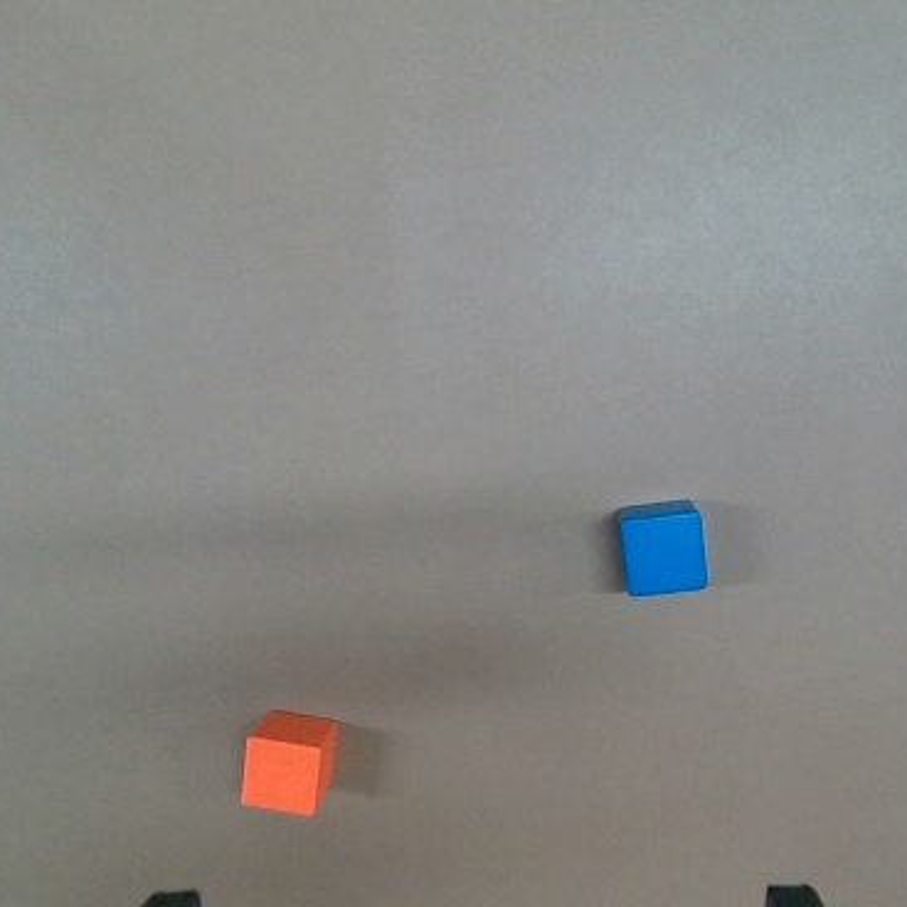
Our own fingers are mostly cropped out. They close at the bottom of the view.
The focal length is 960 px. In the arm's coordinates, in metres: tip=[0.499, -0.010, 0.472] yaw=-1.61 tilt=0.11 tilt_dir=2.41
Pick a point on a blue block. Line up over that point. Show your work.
Blue block: pixel (661, 545)
Spot straight below the gripper: (576, 500)
Gap right in the image: about 0.053 m
Gap up in the image: about -0.021 m
Image right, in the arm's axes = (cos(yaw), sin(yaw)) = (cos(-1.61), sin(-1.61)) = (-0.039, -0.999)
Image up, in the arm's axes = (-sin(yaw), cos(yaw)) = (0.999, -0.039)
Move = gap right * image right + gap up * image up = 0.053 * (-0.039, -0.999) + (-0.021) * (0.999, -0.039) = (-0.023, -0.052) m
Target = tip + move = (0.499, -0.010) + (-0.023, -0.052) = (0.476, -0.062) m
Length of the move = sqrt((-0.023)^2 + (-0.052)^2) = 0.057 m
Already lined up (within 0.02 m)? 0.057 >= 0.02, so no
